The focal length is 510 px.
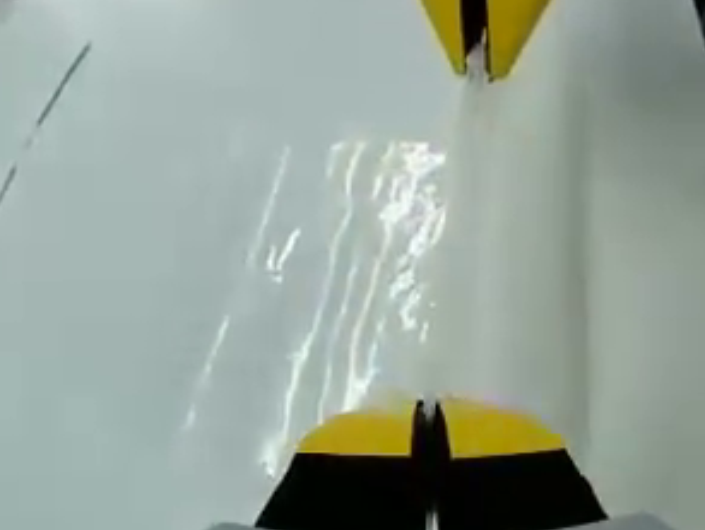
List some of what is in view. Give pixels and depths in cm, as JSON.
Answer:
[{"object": "white bench", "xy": [119, 309], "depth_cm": 28.7}]

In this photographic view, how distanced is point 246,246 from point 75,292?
14.2 cm

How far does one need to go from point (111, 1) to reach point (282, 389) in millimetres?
569

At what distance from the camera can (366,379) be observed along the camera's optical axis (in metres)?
0.211

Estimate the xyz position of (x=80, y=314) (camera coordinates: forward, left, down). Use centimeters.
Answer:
(29.9, 17.7, 3.9)

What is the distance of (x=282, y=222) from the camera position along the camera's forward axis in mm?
264

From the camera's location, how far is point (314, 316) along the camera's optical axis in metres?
0.233

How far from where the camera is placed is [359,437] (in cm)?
9.8

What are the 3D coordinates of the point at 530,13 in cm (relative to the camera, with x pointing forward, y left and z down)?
(14.5, -5.8, -8.1)

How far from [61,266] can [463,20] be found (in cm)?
31.6

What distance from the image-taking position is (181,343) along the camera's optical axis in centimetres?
25.7

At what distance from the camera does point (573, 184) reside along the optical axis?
20.9 cm

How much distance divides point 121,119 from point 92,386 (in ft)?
0.728

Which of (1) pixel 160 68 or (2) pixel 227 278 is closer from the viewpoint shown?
(2) pixel 227 278

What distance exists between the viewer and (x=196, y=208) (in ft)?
0.971

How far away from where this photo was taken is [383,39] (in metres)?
0.298

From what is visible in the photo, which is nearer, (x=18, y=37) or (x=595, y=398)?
(x=595, y=398)

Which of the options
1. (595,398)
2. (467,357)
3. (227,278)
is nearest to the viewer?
(595,398)
